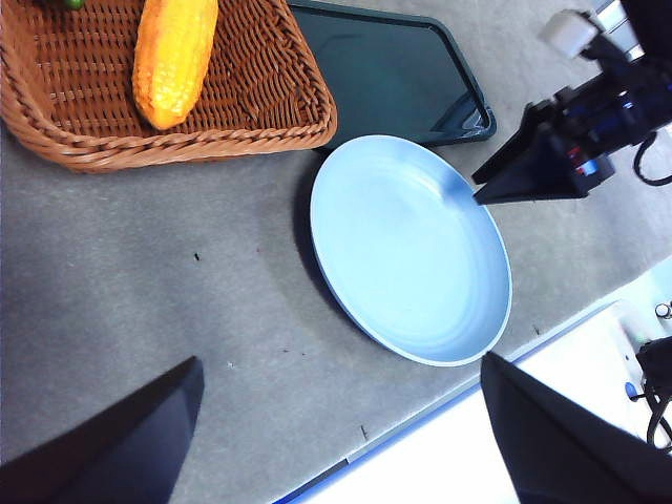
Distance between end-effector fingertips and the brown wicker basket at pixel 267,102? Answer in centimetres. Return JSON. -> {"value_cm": 27.9}
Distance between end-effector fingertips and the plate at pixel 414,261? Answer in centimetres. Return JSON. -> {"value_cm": 29.0}
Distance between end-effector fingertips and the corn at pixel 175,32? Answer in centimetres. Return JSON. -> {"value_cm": 26.2}
